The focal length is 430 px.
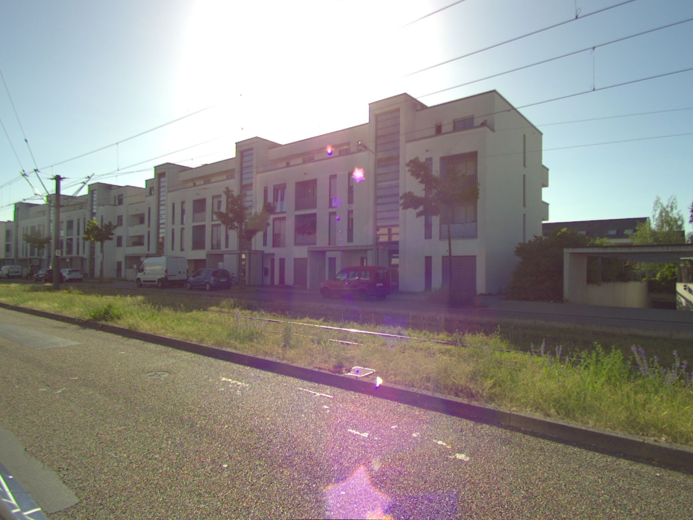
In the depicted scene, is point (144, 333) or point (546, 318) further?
point (546, 318)

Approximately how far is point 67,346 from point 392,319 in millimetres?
8370

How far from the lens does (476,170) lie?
90.2 feet

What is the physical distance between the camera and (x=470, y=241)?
26137 mm

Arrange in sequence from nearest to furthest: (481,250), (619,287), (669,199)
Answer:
1. (481,250)
2. (619,287)
3. (669,199)

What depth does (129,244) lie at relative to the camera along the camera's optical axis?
5839cm

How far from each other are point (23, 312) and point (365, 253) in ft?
74.0

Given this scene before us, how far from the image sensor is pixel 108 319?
1050 cm

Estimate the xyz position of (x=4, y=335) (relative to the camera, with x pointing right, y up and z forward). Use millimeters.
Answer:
(-7341, -1578, 9184)

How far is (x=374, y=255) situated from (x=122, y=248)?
45.4 metres

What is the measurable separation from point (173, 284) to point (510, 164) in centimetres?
2647

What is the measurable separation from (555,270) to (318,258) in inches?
606

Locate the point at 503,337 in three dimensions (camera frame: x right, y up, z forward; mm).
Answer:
(3469, -1669, 9637)

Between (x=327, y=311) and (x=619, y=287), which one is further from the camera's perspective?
(x=619, y=287)

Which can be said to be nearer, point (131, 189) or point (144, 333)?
point (144, 333)

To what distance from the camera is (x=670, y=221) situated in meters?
50.0

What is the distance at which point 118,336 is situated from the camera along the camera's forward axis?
8958 mm

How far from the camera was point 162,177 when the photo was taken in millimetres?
50589

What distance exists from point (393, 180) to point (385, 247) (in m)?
5.41

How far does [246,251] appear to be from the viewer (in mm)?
34490

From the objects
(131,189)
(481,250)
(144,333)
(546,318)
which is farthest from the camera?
(131,189)

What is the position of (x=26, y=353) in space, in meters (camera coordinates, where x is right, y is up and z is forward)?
(-5.38, -1.53, 7.18)

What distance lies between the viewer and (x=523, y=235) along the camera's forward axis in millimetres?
31234
